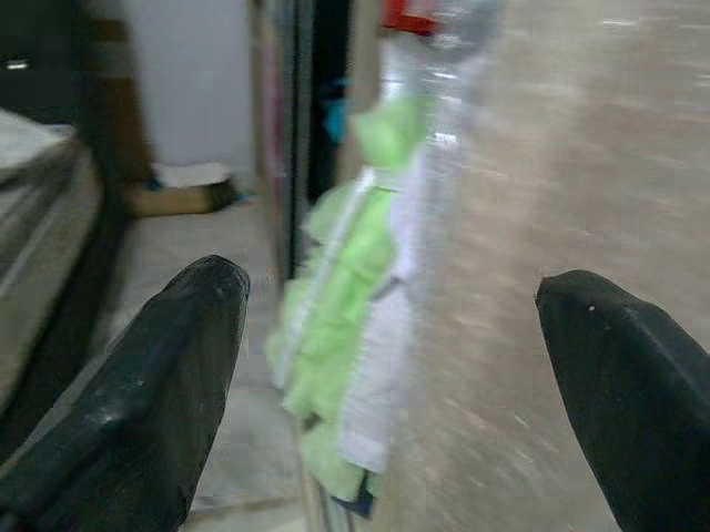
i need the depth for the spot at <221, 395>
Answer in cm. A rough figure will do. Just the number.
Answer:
9
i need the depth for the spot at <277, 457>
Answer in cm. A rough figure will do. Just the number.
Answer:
92
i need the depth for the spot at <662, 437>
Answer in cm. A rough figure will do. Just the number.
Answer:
6
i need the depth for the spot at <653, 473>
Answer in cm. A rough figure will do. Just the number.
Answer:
7
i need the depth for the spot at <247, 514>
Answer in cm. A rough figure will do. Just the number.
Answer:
84
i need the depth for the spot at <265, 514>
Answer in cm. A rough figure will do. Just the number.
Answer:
84
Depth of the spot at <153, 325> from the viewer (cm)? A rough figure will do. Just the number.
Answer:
7
